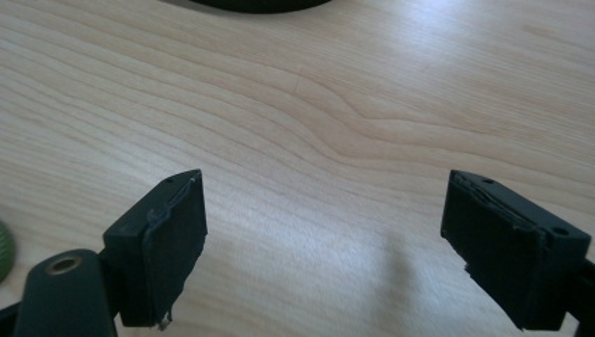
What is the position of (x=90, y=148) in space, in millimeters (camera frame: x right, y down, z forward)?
(-95, -9, 139)

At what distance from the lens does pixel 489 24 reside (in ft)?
0.606

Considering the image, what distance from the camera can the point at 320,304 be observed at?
11.1 centimetres

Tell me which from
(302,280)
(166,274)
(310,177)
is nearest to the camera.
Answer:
(166,274)

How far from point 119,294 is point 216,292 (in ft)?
0.176

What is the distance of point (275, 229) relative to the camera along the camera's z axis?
12.3 centimetres

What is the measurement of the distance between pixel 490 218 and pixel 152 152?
13.2cm

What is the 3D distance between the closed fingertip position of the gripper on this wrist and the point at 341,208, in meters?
0.021

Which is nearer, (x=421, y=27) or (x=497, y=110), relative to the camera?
(x=497, y=110)

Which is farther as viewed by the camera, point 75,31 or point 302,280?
point 75,31

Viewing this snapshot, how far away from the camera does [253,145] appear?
142mm

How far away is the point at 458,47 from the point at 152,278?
191 mm

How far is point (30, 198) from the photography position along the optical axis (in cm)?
12.7

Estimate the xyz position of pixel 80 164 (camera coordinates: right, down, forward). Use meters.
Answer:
(-0.096, -0.001, 0.135)

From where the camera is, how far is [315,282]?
11.4 centimetres

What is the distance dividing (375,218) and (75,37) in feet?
0.628

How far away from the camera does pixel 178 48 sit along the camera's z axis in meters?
0.170

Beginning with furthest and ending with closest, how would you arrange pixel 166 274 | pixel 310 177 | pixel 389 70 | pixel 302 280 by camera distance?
pixel 389 70
pixel 310 177
pixel 302 280
pixel 166 274

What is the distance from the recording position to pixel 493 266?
7.5 centimetres

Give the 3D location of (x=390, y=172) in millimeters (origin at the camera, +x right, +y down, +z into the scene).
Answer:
(42, 2, 137)

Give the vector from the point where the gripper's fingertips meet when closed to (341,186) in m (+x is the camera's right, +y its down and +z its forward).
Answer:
(0.011, 0.001, 0.021)

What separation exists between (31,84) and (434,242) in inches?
8.17

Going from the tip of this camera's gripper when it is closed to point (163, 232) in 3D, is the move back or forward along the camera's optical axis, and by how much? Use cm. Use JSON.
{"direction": "back", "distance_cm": 4.5}

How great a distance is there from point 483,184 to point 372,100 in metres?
0.084

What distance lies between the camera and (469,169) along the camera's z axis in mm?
138

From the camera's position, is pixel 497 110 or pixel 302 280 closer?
pixel 302 280

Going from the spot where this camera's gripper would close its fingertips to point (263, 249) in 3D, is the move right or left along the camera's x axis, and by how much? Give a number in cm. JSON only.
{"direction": "left", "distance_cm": 2.2}
